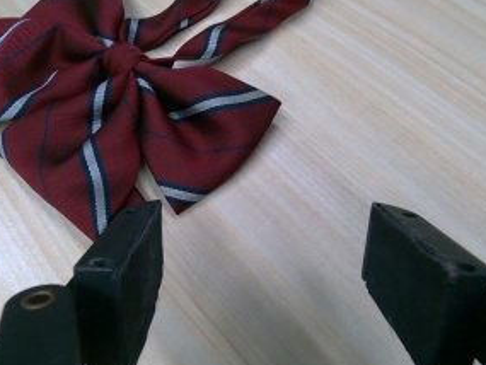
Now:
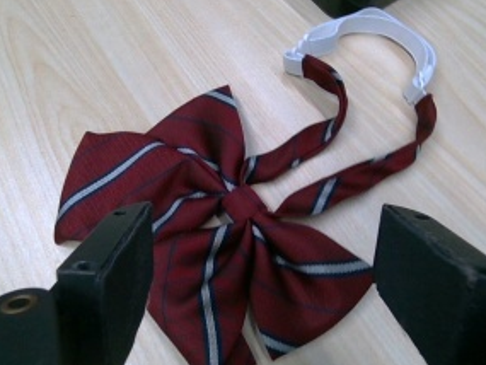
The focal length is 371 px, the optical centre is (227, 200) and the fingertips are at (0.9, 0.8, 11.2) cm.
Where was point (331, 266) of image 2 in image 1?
[228, 98]
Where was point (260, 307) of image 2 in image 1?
[155, 158]
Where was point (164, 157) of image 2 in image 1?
[35, 28]
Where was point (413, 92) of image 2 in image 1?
out of view
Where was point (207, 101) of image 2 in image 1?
out of view
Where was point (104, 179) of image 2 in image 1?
out of view
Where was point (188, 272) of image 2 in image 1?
[67, 133]
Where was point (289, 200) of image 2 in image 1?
[177, 53]
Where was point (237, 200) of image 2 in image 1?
[118, 54]
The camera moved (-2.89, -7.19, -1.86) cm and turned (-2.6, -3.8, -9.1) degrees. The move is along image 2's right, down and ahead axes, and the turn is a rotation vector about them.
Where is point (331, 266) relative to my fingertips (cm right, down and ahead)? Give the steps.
Match in image 1: (228, 98)
Lens distortion: small
With the camera's turn undone = (228, 98) rotated by (2.6, 3.8, 9.1) degrees = (271, 83)
Shift in y = 83 - 266 = -183 px
Pixels from centre = 83 - 200 = -117 px
Depth = (focal length * move down - pixels from centre * move ahead) / shift = (371 * (-7.19) - (-117) * (-1.86)) / (-183) = (-2667.49 - 217.62) / (-183) = -2885.11 / (-183) = 15.8 cm
Right of the camera = (x - centre x) * depth / focal length = (331 - 227) * 15.8 / 371 = 4.4 cm
Down from the camera = (y - centre y) * depth / focal length = (266 - 200) * 15.8 / 371 = 2.8 cm
From the fingertips = (right, down, depth) - fingertips = (4.4, 2.8, 15.8) - (0.9, 0.8, 11.2) = (3.5, 2.0, 4.6) cm
Between the fingers? no
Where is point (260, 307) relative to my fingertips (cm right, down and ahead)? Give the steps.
Match in image 1: (155, 158)
Lens distortion: small
With the camera's turn undone = (155, 158) rotated by (2.6, 3.8, 9.1) degrees = (189, 133)
Shift in y = 133 - 307 = -174 px
Pixels from centre = 133 - 200 = -67 px
Depth = (focal length * move down - pixels from centre * move ahead) / shift = (371 * (-7.19) - (-67) * (-1.86)) / (-174) = (-2667.49 - 124.62) / (-174) = -2792.11 / (-174) = 16.0 cm
Right of the camera = (x - centre x) * depth / focal length = (260 - 227) * 16.0 / 371 = 1.4 cm
Down from the camera = (y - centre y) * depth / focal length = (307 - 200) * 16.0 / 371 = 4.6 cm
From the fingertips = (right, down, depth) - fingertips = (1.4, 4.6, 16.0) - (0.9, 0.8, 11.2) = (0.5, 3.8, 4.8) cm
Between the fingers? no
